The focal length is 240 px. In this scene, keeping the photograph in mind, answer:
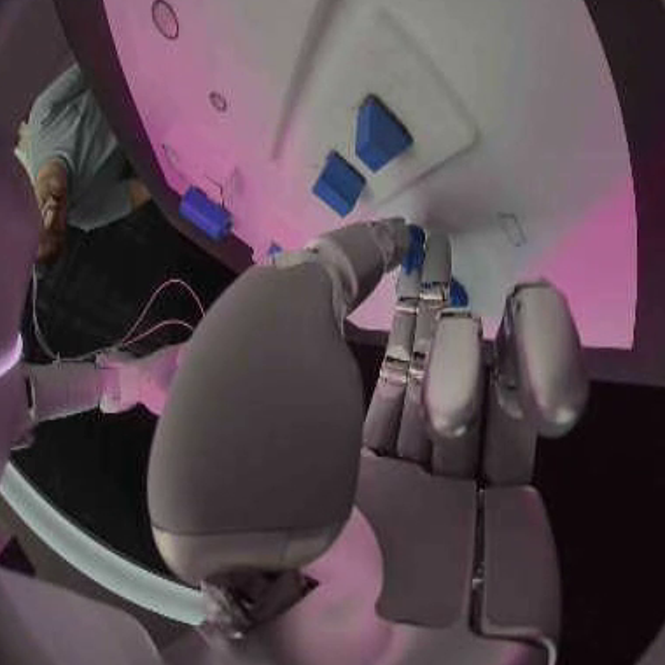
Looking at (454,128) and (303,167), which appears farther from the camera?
(303,167)

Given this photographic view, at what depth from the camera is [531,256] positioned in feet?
0.336

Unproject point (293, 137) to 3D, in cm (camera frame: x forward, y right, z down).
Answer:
(12.0, -2.4, -9.0)

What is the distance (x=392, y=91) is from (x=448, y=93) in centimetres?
2.1

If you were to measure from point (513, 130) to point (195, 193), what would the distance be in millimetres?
314

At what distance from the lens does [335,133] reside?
0.319 feet

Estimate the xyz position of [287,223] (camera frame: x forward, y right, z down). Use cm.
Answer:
(21.8, -4.4, -8.4)

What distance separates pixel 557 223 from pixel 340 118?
11.0 centimetres

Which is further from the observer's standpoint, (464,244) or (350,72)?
(464,244)

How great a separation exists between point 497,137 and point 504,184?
0.070ft

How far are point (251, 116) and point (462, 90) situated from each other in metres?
0.110

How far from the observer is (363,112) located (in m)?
0.076

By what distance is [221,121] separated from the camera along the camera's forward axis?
0.122 m

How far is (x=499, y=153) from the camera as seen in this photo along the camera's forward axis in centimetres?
7.0

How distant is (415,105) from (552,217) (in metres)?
0.077

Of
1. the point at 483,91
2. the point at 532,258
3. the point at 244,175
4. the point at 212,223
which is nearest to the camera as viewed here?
the point at 483,91

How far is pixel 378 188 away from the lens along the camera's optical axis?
113 mm

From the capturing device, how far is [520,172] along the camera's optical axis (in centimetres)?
7.1

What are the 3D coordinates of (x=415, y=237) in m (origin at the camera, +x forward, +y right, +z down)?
(0.119, 0.045, -0.041)

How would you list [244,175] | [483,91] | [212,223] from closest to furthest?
[483,91] < [244,175] < [212,223]

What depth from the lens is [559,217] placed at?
0.242 feet

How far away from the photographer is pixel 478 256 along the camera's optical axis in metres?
0.128
